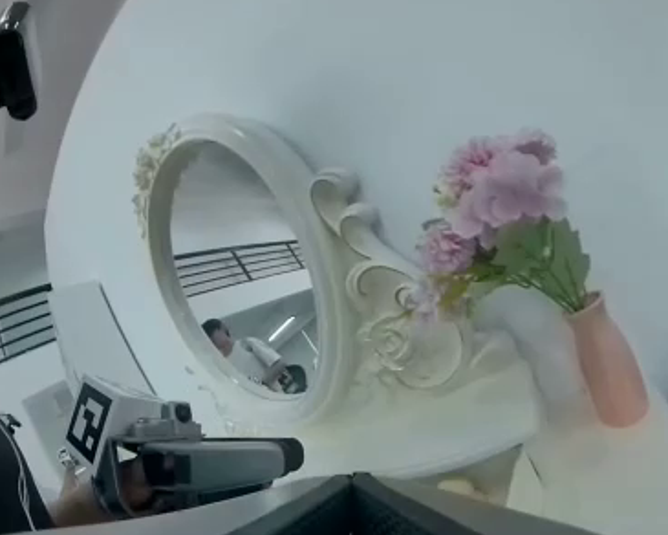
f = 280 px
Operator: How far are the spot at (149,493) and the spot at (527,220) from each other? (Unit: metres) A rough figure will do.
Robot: 0.32 metres
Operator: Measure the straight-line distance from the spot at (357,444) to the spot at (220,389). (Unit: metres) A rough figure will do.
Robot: 0.40 metres
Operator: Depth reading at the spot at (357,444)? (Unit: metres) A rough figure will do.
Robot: 0.35 metres
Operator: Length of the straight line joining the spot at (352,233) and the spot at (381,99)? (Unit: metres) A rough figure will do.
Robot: 0.18 metres
